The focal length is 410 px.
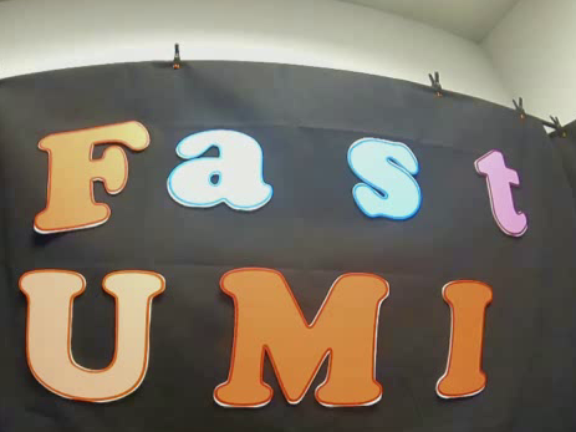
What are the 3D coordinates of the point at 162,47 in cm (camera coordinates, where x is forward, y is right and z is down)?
(117.9, -35.1, -65.2)

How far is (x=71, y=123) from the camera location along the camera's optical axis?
2.997 feet

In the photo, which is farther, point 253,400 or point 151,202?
point 151,202

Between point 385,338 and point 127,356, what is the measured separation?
21.01 inches

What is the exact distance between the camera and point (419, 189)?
3.150 feet

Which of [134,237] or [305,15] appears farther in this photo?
[305,15]

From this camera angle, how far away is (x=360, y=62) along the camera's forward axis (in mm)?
1293

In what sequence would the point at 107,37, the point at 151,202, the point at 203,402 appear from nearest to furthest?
the point at 203,402, the point at 151,202, the point at 107,37

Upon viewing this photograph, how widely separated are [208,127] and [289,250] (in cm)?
39.6

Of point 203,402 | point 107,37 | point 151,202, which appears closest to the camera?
point 203,402

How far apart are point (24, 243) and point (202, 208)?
42.3 centimetres

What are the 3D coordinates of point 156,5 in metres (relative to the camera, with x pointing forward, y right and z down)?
(1.309, -0.402, -0.965)

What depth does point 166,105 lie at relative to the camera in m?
0.97

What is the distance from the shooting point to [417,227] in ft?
2.98

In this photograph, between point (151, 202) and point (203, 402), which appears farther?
point (151, 202)

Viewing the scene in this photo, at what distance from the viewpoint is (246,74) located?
105.9 centimetres

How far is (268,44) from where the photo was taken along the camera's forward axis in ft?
4.12

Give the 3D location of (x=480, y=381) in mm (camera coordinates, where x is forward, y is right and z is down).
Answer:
(784, 485, 379)

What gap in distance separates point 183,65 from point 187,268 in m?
0.68

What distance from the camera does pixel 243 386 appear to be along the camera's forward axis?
2.270 feet

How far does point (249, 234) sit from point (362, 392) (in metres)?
0.44

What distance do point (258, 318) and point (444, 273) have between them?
0.45 meters

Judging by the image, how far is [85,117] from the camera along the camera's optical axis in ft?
3.04
